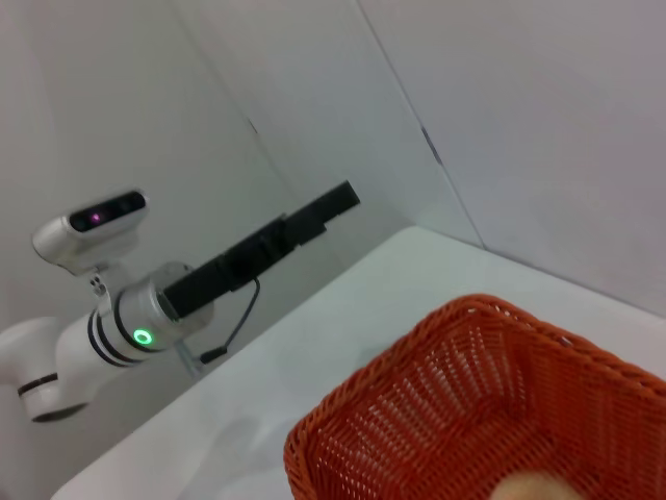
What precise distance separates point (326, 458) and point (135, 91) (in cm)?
82.2

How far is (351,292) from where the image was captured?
84.2cm

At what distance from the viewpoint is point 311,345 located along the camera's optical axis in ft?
2.57

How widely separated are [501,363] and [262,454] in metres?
0.29

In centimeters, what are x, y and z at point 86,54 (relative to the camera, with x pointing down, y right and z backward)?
(-32.5, -41.8, -105.2)

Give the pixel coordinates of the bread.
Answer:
(534, 488)

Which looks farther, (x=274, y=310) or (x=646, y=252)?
(x=274, y=310)

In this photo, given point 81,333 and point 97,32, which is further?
point 97,32

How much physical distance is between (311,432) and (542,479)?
0.573 feet

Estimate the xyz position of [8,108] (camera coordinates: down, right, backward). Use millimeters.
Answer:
(-228, -530, -1018)

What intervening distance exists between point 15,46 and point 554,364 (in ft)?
3.12

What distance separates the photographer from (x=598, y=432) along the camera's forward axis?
43.6 centimetres

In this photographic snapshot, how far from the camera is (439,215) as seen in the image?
29.87 inches

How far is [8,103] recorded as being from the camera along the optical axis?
1.02 m

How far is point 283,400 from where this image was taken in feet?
2.37

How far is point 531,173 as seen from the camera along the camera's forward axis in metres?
0.54

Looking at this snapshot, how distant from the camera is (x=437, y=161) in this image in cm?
66.9

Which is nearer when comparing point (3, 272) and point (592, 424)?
point (592, 424)
